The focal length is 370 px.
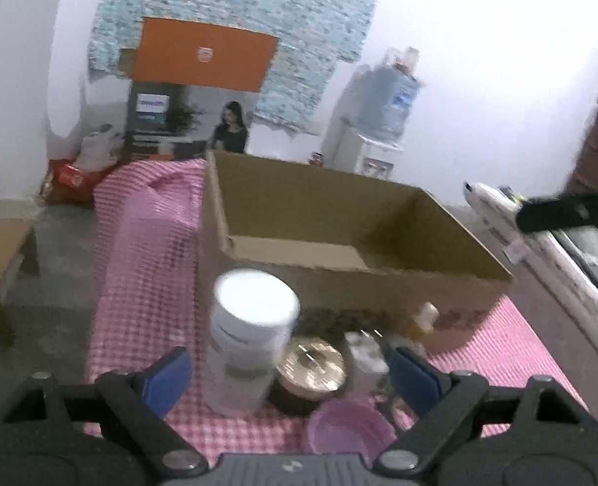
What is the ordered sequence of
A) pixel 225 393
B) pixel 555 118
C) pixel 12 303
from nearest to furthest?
pixel 225 393
pixel 12 303
pixel 555 118

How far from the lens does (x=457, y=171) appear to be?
87.63 inches

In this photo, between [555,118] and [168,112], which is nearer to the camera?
[168,112]

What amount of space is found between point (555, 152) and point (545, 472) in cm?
310.6

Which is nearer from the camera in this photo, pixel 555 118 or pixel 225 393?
pixel 225 393

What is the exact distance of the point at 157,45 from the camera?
3.103 feet

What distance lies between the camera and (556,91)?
2.02 m

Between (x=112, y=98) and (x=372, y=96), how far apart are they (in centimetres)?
131.7

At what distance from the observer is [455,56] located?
180.2cm

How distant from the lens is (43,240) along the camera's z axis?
1004 millimetres

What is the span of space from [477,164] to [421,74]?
764 mm

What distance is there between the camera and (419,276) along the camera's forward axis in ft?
0.99

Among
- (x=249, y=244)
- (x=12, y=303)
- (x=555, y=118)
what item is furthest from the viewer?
(x=555, y=118)

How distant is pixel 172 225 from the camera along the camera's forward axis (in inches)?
17.25

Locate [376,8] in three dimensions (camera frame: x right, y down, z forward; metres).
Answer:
(0.403, -1.225, 1.606)

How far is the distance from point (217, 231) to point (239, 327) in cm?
8.5

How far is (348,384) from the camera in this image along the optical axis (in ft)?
0.94

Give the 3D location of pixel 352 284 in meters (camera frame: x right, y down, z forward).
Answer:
(0.042, 0.033, 0.287)

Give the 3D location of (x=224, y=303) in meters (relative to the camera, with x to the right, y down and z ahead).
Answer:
(-0.044, 0.036, 0.215)

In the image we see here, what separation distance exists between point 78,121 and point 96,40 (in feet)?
1.34

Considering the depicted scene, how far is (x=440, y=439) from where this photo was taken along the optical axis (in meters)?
0.06

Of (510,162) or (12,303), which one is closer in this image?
(12,303)

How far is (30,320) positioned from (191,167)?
63.6cm
